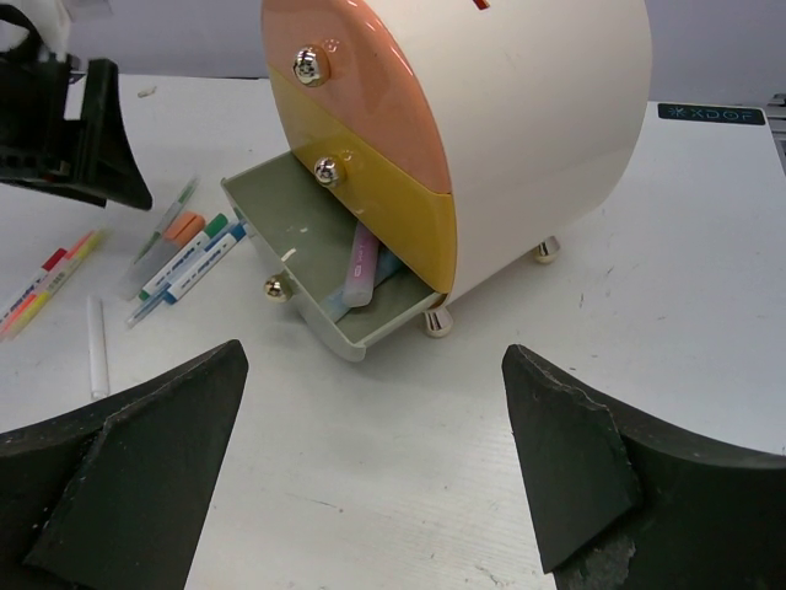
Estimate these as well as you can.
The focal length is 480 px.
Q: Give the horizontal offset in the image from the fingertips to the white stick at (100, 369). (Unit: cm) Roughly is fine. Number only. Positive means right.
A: -25
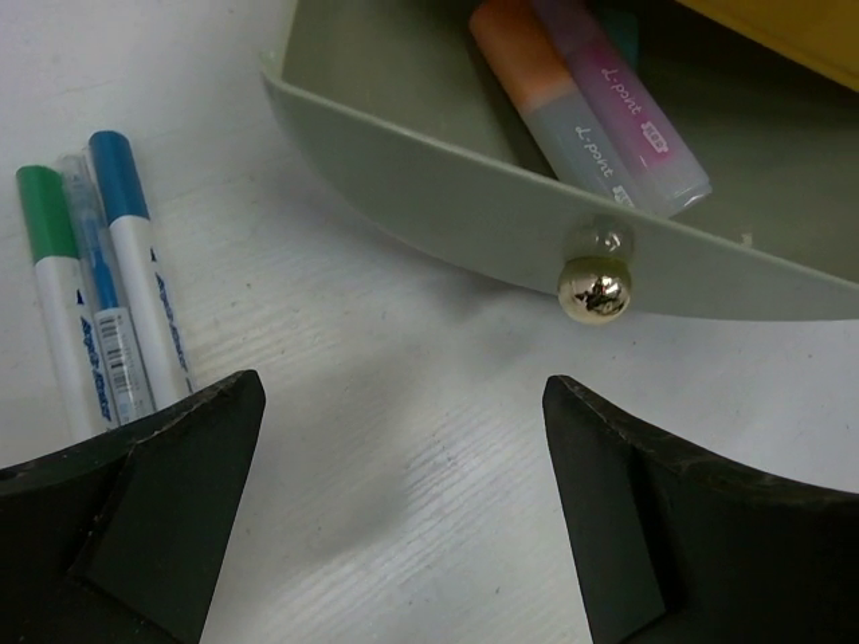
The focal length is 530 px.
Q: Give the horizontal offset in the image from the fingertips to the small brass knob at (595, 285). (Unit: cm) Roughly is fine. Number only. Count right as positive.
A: 6
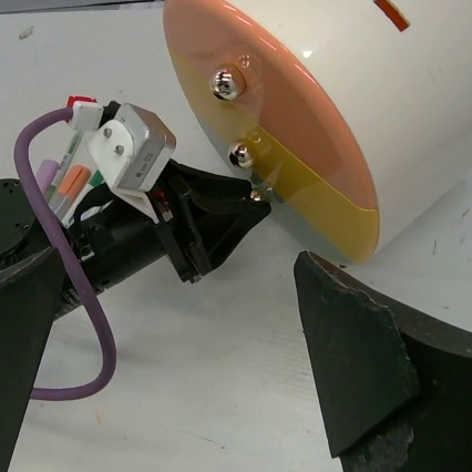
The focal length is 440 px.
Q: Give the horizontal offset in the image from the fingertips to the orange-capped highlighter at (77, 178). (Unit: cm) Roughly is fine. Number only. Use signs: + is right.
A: -14
